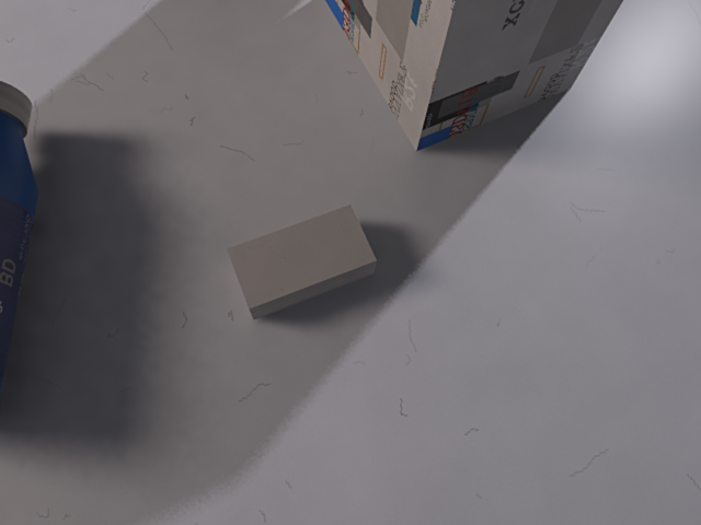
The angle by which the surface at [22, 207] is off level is 83 deg.
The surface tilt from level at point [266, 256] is 0 deg.
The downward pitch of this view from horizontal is 68 deg.
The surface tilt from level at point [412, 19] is 90 deg.
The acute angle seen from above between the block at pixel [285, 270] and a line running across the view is 23 deg.
